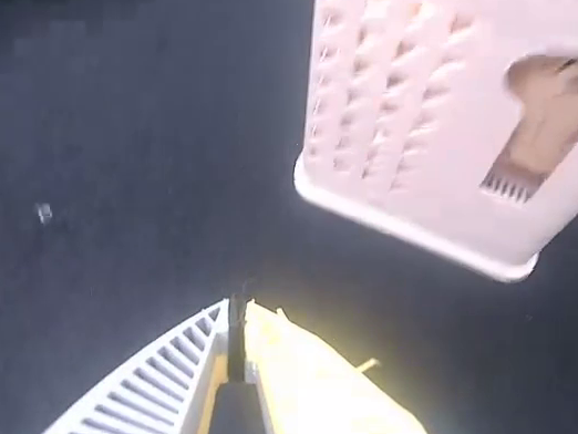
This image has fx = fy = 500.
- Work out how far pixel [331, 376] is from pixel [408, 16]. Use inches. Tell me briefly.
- 5.5 inches
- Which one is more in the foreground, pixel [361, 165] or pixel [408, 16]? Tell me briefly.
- Pixel [408, 16], I think.
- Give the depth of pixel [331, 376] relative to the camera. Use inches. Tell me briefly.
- Estimated at 3.9 inches.
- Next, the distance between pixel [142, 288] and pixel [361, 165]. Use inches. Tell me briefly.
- Just about 5.1 inches.
